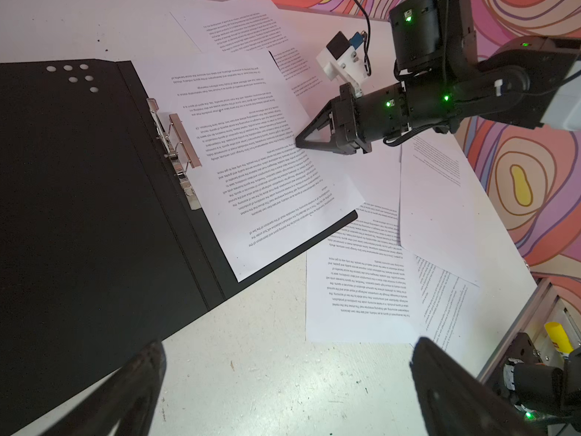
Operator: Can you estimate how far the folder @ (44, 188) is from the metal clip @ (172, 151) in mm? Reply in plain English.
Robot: The metal clip @ (172, 151) and the folder @ (44, 188) are 122 mm apart.
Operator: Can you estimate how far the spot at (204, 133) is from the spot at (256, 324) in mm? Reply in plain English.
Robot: The spot at (256, 324) and the spot at (204, 133) are 234 mm apart.
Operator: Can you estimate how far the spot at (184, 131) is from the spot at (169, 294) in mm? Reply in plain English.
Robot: The spot at (169, 294) and the spot at (184, 131) are 174 mm apart.
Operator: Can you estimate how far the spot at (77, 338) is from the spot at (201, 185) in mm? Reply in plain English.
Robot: The spot at (201, 185) and the spot at (77, 338) are 179 mm apart.
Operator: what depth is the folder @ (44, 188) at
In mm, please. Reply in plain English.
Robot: Along the camera's viewing axis, the folder @ (44, 188) is 232 mm out.
